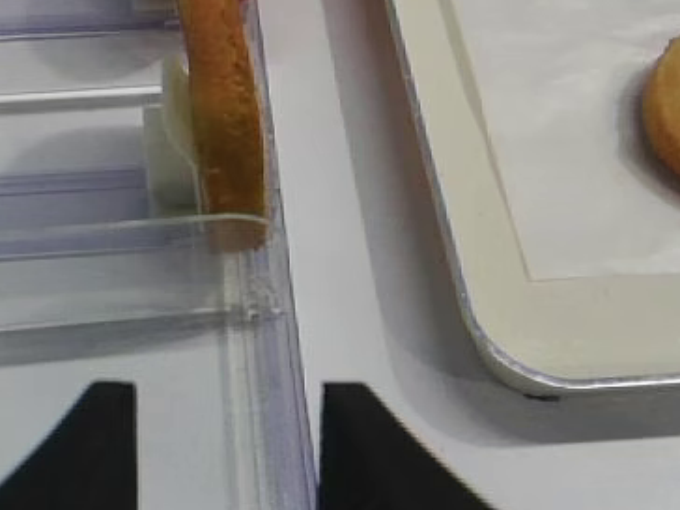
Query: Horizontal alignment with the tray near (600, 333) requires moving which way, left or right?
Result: right
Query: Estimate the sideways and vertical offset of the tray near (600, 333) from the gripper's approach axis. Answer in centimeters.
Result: right: 12.7 cm, down: 7.4 cm
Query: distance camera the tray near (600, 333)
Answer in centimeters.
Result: 31.1 cm
